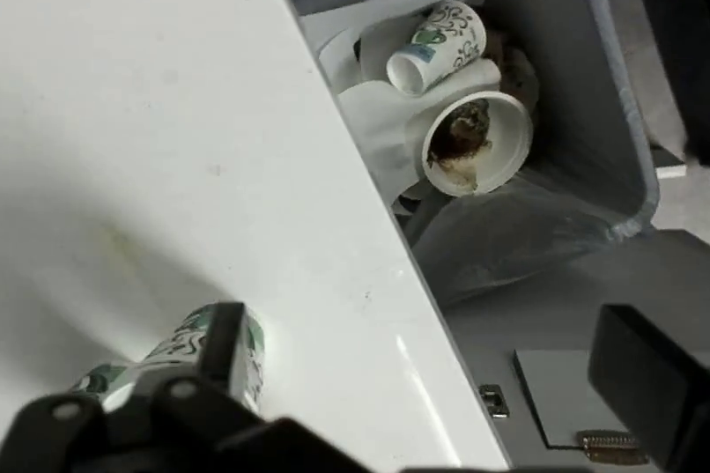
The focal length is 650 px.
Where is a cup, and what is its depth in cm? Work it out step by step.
Pixel: (445, 46)
Endpoints: (415, 32), (458, 69)
Apparent size = sqrt((458 - 415)**2 + (69 - 32)**2) = 57 px
Actual size ~ 6.9 cm
Distance from the camera = focal length * actual size / apparent size = 650 * 6.9 / 57 = 78.7 cm
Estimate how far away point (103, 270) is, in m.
0.451
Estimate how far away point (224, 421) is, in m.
0.105
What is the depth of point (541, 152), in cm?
90.6
